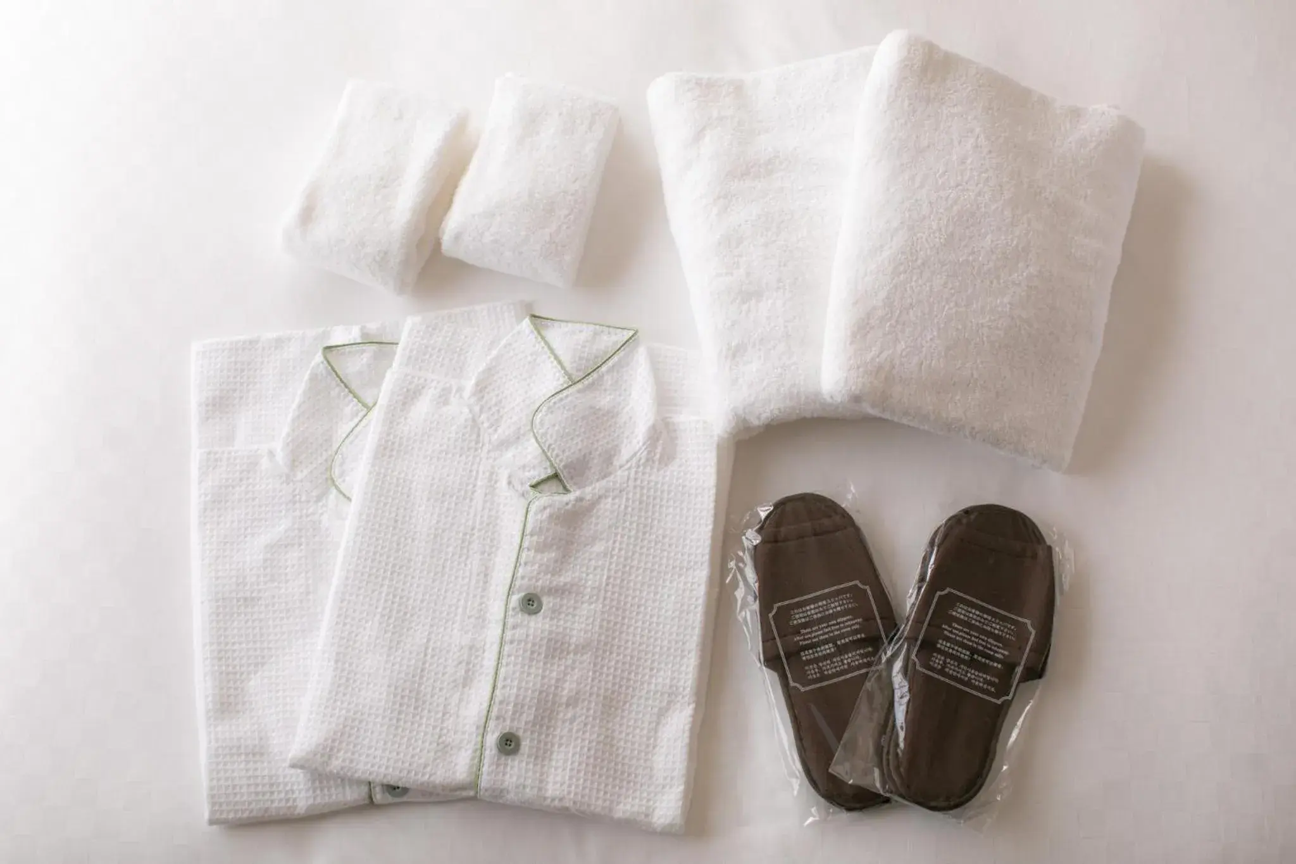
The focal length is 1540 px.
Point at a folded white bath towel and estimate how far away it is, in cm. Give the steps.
Pixel: (975, 253)
Edge pixels: (975, 435), (979, 66)
Span in pixels = sqrt((979 - 975)^2 + (435 - 66)^2) = 369 px
Real span: about 32.4 cm
Distance from the camera = focal length * real span / span in pixels = 1540 * 32.4 / 369 = 135.2 cm
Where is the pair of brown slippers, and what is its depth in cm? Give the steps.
Pixel: (915, 653)
Edge pixels: (757, 528), (1003, 720)
Span in pixels = sqrt((1003 - 757)^2 + (720 - 528)^2) = 312 px
Real span: about 26.8 cm
Distance from the camera = focal length * real span / span in pixels = 1540 * 26.8 / 312 = 132.3 cm
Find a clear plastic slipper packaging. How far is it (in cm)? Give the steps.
Pixel: (813, 635)
Edge pixels: (797, 495), (831, 816)
Span in pixels = sqrt((831 - 797)^2 + (816 - 495)^2) = 323 px
Real span: about 28.0 cm
Distance from the camera = focal length * real span / span in pixels = 1540 * 28.0 / 323 = 133.5 cm
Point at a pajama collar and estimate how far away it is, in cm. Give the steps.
Pixel: (565, 403)
Edge pixels: (477, 421), (654, 382)
Span in pixels = sqrt((654 - 477)^2 + (421 - 382)^2) = 181 px
Real span: about 16.0 cm
Distance from the camera = focal length * real span / span in pixels = 1540 * 16.0 / 181 = 136.1 cm
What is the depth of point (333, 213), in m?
1.432
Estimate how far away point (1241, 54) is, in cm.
150.8
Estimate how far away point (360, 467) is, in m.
1.360
